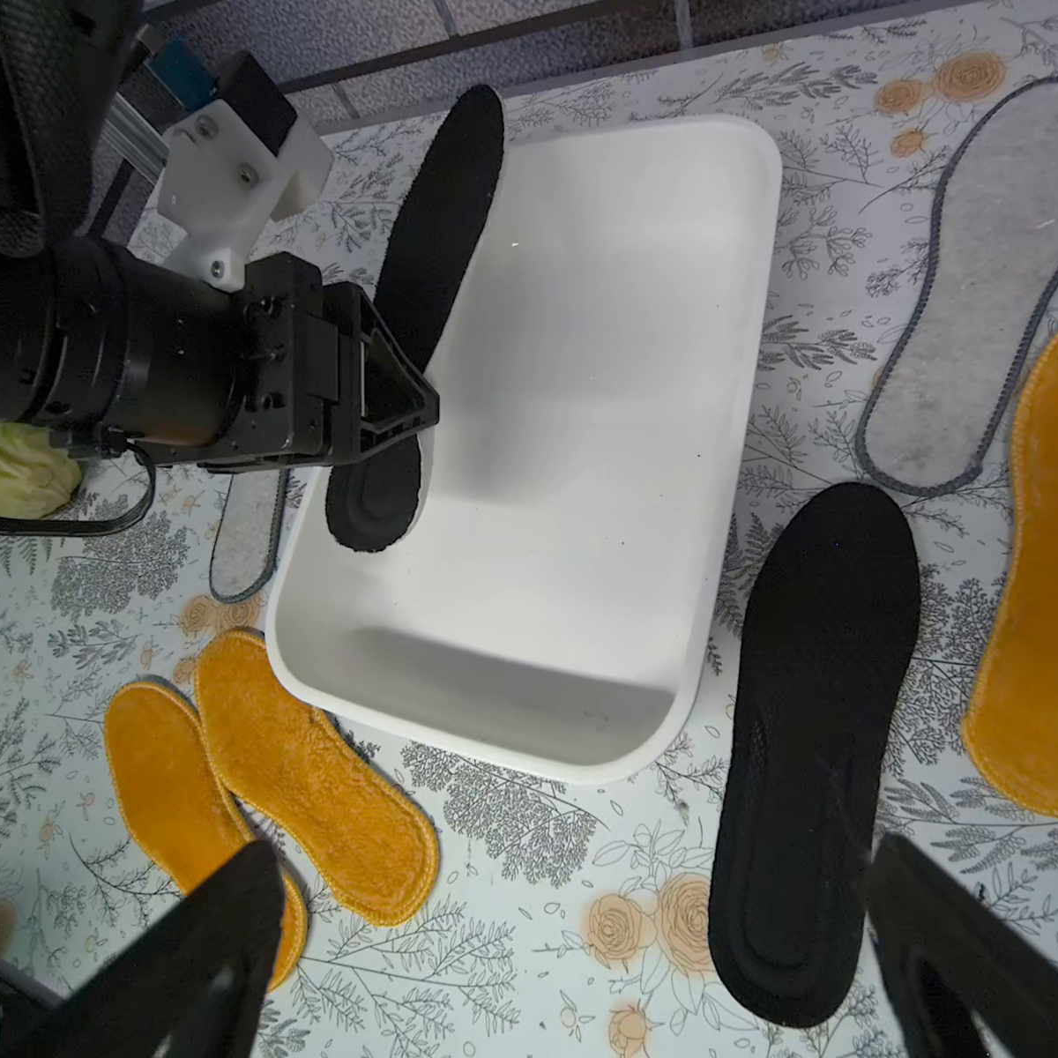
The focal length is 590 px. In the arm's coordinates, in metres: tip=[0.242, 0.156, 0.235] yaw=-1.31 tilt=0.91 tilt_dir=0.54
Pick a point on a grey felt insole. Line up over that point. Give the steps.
Grey felt insole: pixel (995, 273)
Going straight down, the gripper lands at: (718, 824)
Offset right in the picture ≈ 0.174 m
Offset up in the picture ≈ 0.261 m
Picture right, in the arm's axes = (cos(yaw), sin(yaw)) = (cos(-1.31), sin(-1.31)) = (0.258, -0.966)
Picture up, in the arm's axes = (-sin(yaw), cos(yaw)) = (0.966, 0.258)
Move = offset right × picture right + offset up × picture up = 0.174 × (0.258, -0.966) + 0.261 × (0.966, 0.258) = (0.297, -0.101) m
Target = tip + move = (0.242, 0.156) + (0.297, -0.101) = (0.539, 0.055) m
Length of the move = √(0.297² + (-0.101)²) = 0.314 m
Lined up to begin with (within 0.02 m)? 0.314 ≥ 0.02, so no
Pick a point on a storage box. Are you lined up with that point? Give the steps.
Storage box: pixel (585, 476)
Going straight down, the gripper lands at: (718, 824)
Offset right in the picture ≈ -0.065 m
Offset up in the picture ≈ 0.184 m
Picture right, in the arm's axes = (cos(yaw), sin(yaw)) = (cos(-1.31), sin(-1.31)) = (0.258, -0.966)
Picture up, in the arm's axes = (-sin(yaw), cos(yaw)) = (0.966, 0.258)
Move = offset right × picture right + offset up × picture up = -0.065 × (0.258, -0.966) + 0.184 × (0.966, 0.258) = (0.161, 0.110) m
Target = tip + move = (0.242, 0.156) + (0.161, 0.110) = (0.403, 0.266) m
Length of the move = √(0.161² + 0.110²) = 0.195 m
Lined up (within 0.02 m)? 0.195 ≥ 0.02, so no
